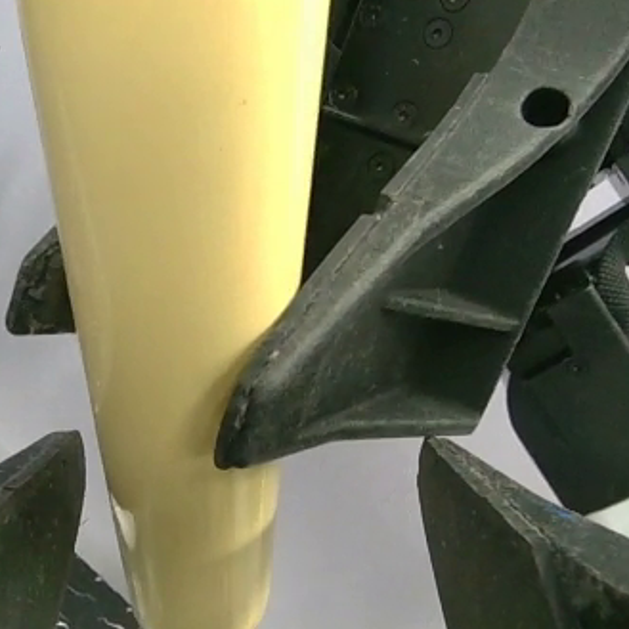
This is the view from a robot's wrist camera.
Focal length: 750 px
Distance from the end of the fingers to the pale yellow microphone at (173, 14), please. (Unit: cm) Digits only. 9.5
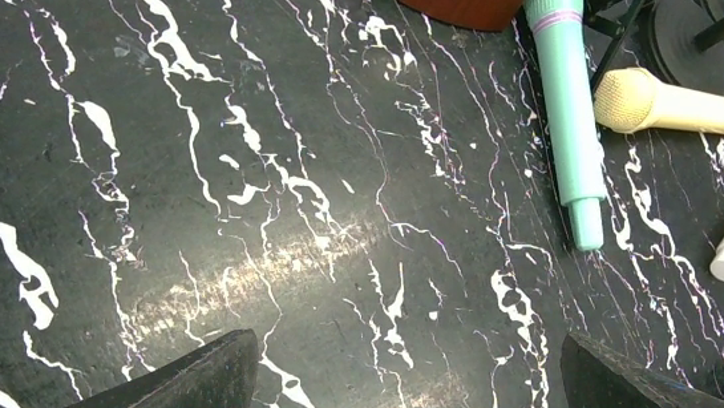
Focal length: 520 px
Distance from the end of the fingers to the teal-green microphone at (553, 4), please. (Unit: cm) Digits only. 33.5
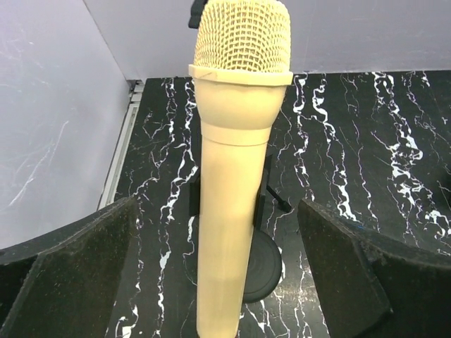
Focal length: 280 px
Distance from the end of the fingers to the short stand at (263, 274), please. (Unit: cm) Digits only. 29.6
